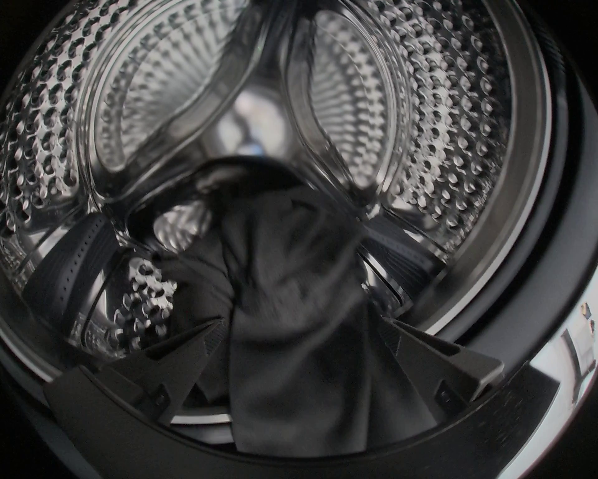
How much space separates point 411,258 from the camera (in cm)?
17.1

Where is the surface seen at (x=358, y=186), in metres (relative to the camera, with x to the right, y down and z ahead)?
(0.103, -0.089, 0.260)

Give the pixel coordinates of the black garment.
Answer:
[292, 361]

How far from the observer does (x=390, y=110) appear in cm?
20.6

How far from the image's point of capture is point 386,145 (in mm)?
243

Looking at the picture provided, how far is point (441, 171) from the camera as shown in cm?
16.8

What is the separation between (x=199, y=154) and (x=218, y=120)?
0.041 m

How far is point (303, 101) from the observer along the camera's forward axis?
0.148 m

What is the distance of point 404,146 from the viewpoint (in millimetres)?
220

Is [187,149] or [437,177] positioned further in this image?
[437,177]

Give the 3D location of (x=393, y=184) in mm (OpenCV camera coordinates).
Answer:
(169, -97, 255)

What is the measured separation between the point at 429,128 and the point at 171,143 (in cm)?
32.7

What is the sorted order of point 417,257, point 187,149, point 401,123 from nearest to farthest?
1. point 187,149
2. point 417,257
3. point 401,123

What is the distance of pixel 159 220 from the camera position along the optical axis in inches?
7.30

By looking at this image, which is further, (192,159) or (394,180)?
(394,180)

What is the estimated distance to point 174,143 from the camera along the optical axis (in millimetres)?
125

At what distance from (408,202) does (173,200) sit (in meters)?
0.343

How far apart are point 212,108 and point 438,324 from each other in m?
0.268
